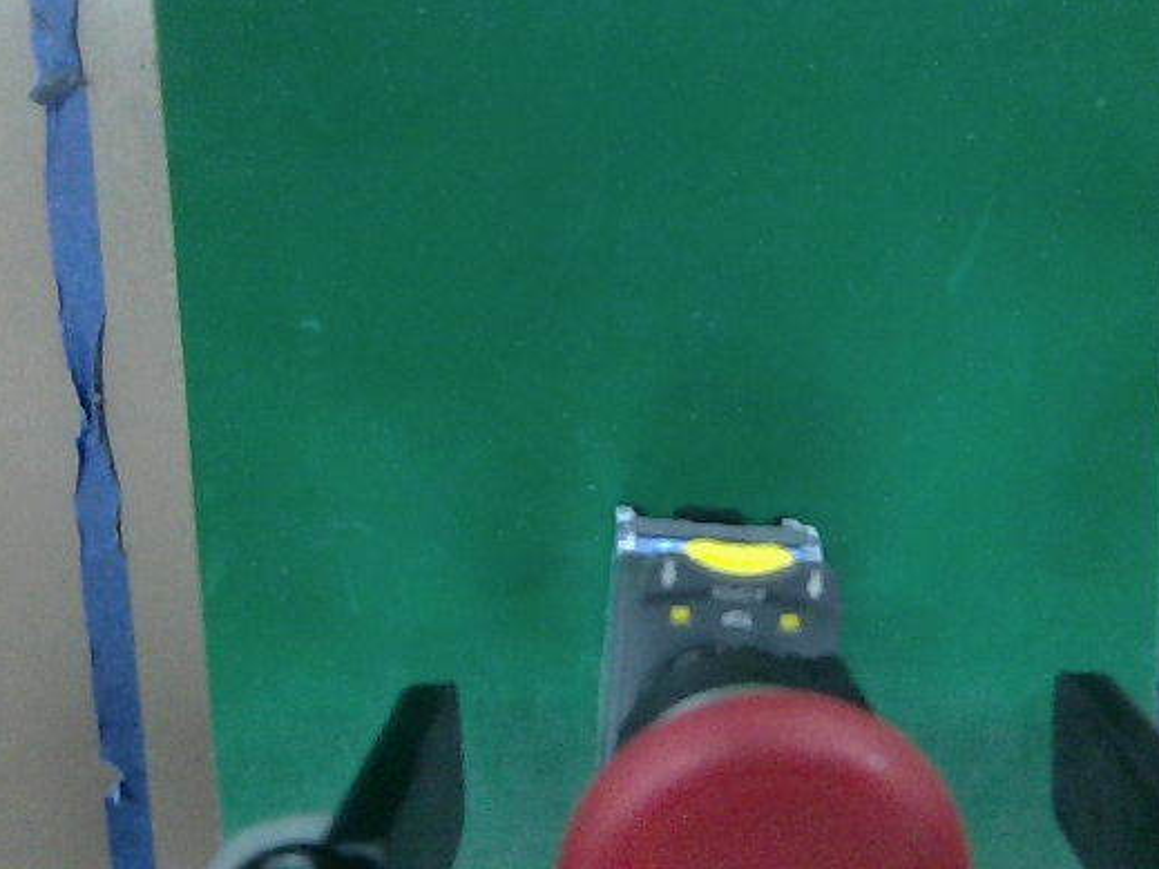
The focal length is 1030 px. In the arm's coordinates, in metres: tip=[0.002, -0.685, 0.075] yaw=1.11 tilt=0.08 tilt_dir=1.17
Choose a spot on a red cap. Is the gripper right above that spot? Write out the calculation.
Red cap: at (755, 796)
Spot straight below the gripper: (753, 714)
Gap right in the image ~ -0.005 m
Gap up in the image ~ 0.009 m (as if seen from straight overhead; perspective puts the point's pixel below the landing spot)
Image right, in the arm's axes = (cos(yaw), sin(yaw)) = (cos(1.11), sin(1.11)) = (0.445, 0.896)
Image up, in the arm's axes = (-sin(yaw), cos(yaw)) = (-0.896, 0.445)
Move = gap right * image right + gap up * image up = -0.005 * (0.445, 0.896) + 0.009 * (-0.896, 0.445) = (-0.010, 0.000) m
New position = tip + move = (0.002, -0.685) + (-0.010, 0.000) = (-0.008, -0.685) m
Distance to move = sqrt((-0.010)**2 + 0.000**2) = 0.010 m
Lined up (within 0.02 m)? 0.010 < 0.02, so yes
